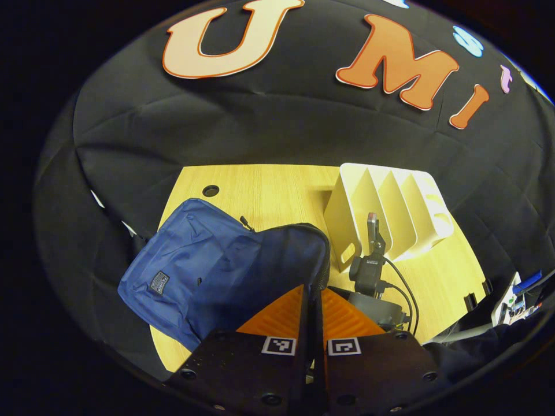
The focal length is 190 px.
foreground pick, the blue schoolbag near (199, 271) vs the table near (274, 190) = The blue schoolbag
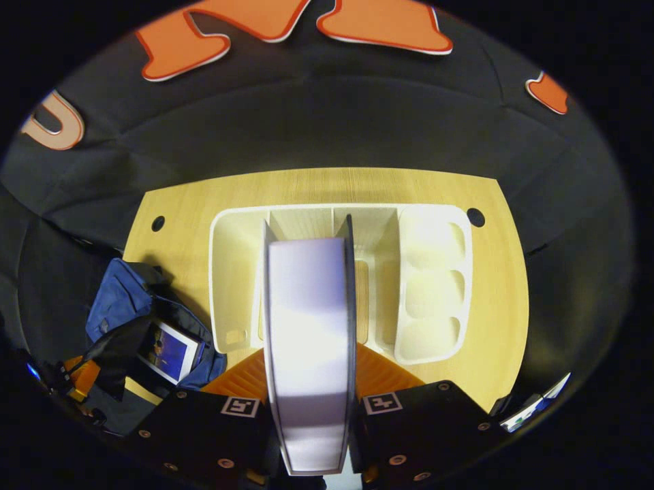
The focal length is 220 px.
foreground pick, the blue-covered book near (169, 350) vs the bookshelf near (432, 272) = The bookshelf
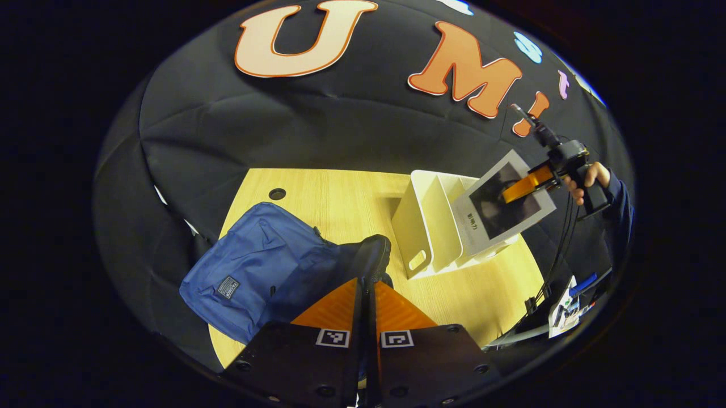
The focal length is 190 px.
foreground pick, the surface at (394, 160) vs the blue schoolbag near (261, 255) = The blue schoolbag near (261, 255)
